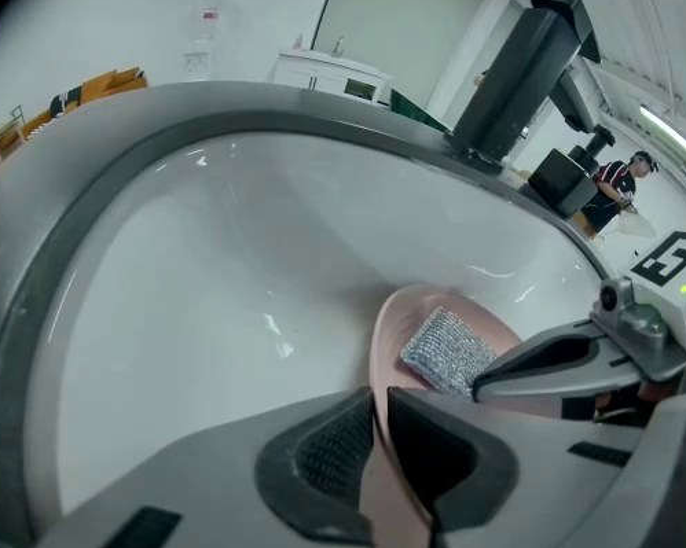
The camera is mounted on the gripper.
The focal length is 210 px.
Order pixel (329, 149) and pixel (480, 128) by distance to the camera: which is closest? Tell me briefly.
pixel (329, 149)
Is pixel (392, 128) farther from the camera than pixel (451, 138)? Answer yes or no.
No.
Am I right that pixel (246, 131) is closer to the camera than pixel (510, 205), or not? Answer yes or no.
Yes.
